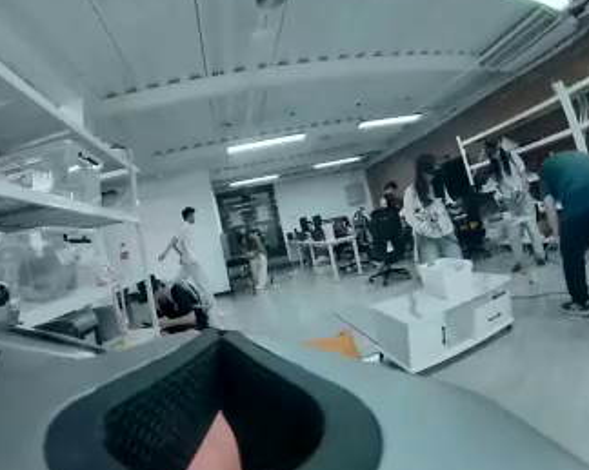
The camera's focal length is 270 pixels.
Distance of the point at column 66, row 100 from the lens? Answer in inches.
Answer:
Somewhere near 63.0 in.
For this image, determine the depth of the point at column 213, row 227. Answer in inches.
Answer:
It's 190.8 in away.
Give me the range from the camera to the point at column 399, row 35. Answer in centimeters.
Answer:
Its depth is about 249.5 cm.
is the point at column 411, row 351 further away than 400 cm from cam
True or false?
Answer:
false
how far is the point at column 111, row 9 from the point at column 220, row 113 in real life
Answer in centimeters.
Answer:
208.0 cm or so.
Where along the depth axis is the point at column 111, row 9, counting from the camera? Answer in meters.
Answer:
Looks like 1.174 m.
